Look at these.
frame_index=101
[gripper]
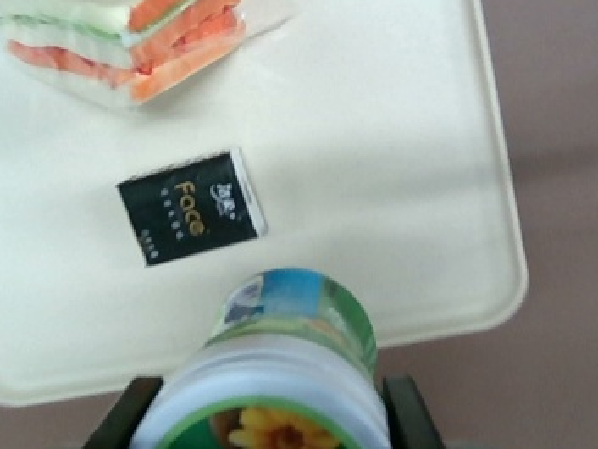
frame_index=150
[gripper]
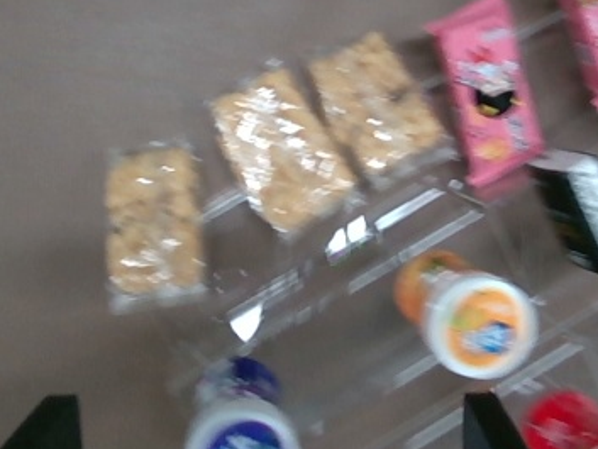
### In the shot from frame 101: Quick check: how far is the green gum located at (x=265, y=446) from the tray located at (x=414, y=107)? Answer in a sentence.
The estimated distance from the tray located at (x=414, y=107) to the green gum located at (x=265, y=446) is 28.5 cm.

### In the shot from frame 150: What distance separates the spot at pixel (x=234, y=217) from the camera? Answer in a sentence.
The spot at pixel (x=234, y=217) appears at a camera distance of 49.7 cm.

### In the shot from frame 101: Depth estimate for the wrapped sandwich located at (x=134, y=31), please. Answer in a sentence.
From the lens, the wrapped sandwich located at (x=134, y=31) is about 28.6 cm away.

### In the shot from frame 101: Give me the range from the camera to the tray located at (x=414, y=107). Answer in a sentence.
The camera sees the tray located at (x=414, y=107) at a depth of 37.8 cm.

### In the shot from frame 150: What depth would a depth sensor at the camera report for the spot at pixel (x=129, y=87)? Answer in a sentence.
The distance from the camera to the spot at pixel (x=129, y=87) is 47.6 cm.

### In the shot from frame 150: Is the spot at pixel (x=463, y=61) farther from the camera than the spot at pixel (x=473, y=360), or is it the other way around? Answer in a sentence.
Of the spot at pixel (x=463, y=61) and the spot at pixel (x=473, y=360), the more remote from the camera is the spot at pixel (x=463, y=61).

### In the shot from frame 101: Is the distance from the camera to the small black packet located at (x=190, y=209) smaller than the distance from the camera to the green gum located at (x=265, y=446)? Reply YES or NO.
NO

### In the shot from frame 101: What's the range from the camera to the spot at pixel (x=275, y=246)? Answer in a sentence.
In camera coordinates, the spot at pixel (x=275, y=246) has a depth of 41.6 cm.

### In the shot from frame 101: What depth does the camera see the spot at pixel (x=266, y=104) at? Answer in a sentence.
The depth of the spot at pixel (x=266, y=104) is 38.8 cm.

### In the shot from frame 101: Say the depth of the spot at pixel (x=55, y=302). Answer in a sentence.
From the look of it, the spot at pixel (x=55, y=302) is 44.8 cm from the camera.

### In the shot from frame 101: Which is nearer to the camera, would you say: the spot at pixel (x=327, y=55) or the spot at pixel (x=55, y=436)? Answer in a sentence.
Between the spot at pixel (x=327, y=55) and the spot at pixel (x=55, y=436), the one that comes first in depth is the spot at pixel (x=327, y=55).

